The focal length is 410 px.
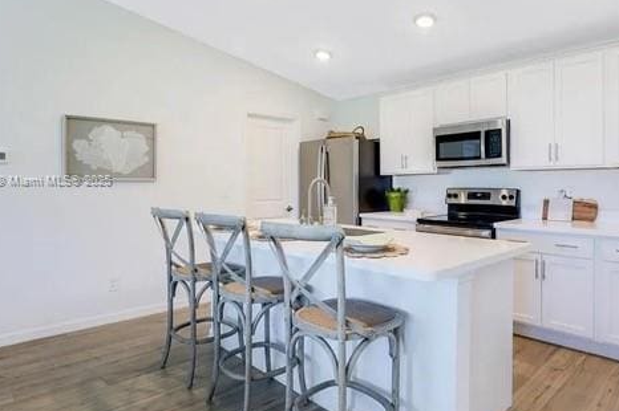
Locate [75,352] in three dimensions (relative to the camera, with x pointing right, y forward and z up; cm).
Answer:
(-174, 335, -109)

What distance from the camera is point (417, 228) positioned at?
12.3ft

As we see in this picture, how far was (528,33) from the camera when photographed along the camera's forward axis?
301 cm

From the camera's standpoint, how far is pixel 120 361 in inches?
123

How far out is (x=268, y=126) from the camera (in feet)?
16.4

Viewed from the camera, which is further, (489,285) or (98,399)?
(98,399)

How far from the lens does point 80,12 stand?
144 inches

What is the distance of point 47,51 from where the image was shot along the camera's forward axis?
11.6 ft

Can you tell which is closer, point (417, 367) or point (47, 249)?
point (417, 367)

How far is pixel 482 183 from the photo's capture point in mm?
3907

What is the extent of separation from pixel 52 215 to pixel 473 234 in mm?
3506

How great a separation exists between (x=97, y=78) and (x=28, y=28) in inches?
22.8

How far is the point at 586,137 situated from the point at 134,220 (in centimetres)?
398

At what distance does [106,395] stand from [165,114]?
100 inches

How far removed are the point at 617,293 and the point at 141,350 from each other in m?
3.43

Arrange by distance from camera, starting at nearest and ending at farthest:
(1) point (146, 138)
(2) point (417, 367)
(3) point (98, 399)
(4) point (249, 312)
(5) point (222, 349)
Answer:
(2) point (417, 367) → (4) point (249, 312) → (3) point (98, 399) → (5) point (222, 349) → (1) point (146, 138)

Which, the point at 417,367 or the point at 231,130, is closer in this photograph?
the point at 417,367

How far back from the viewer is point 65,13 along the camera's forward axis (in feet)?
11.8

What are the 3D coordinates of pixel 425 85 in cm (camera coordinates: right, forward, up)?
(128, 429, 132)

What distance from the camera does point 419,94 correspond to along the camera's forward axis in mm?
4095

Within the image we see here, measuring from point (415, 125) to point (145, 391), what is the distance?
3.24 m

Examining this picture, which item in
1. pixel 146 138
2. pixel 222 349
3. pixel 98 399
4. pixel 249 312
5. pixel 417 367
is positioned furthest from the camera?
pixel 146 138

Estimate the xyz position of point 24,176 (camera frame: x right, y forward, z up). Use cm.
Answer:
(-226, 353, 24)
